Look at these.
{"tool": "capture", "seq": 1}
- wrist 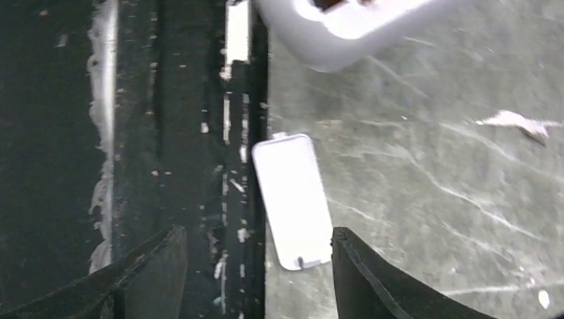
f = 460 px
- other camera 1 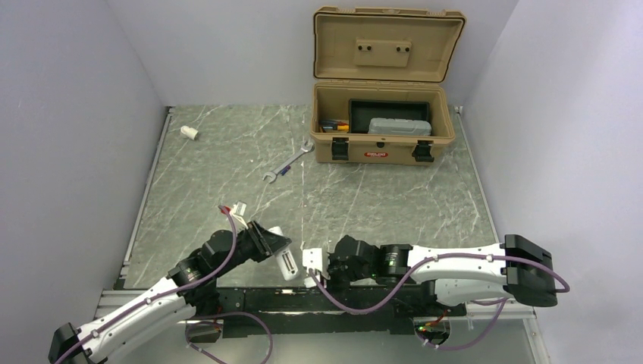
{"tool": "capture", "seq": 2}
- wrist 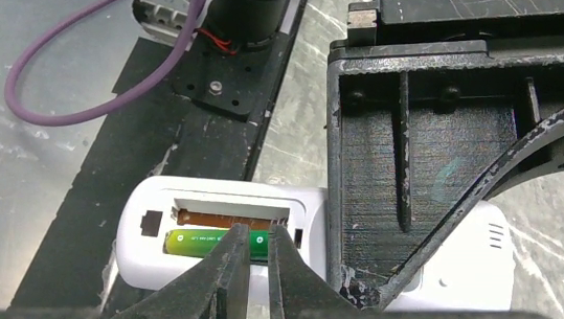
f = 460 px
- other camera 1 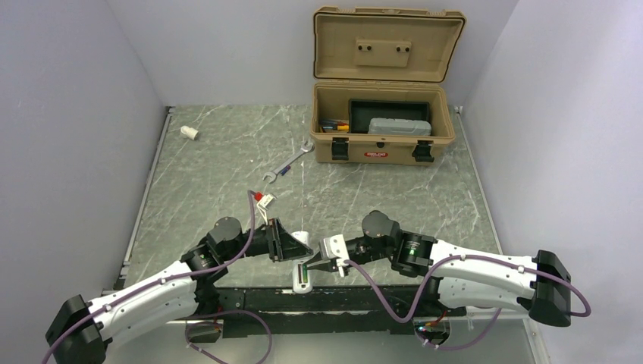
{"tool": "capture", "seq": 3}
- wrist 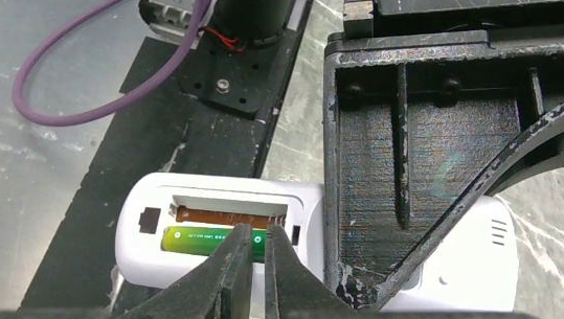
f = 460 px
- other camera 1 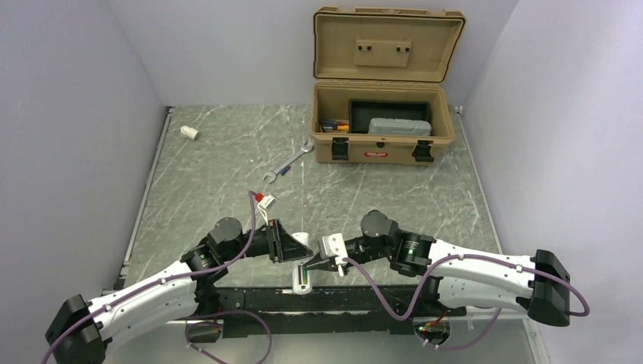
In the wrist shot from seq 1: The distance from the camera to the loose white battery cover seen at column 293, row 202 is 0.210 metres.
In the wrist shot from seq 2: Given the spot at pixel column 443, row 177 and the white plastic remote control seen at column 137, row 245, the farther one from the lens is the white plastic remote control seen at column 137, row 245.
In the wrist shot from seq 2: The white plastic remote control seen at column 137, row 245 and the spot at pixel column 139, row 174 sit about 0.188 metres from each other.
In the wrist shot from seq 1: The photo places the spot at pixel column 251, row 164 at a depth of 0.212 metres.
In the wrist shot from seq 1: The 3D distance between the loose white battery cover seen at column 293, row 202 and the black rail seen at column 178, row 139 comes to 0.061 metres.
